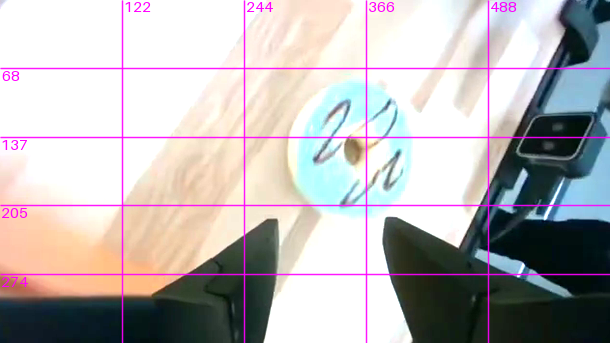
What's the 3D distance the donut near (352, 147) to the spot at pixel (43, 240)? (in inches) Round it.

7 in

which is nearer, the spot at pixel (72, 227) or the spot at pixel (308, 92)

the spot at pixel (72, 227)

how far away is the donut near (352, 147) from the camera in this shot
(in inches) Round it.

8 in

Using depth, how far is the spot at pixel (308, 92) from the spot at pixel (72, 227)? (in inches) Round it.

6 in

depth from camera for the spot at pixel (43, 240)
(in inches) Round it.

6 in

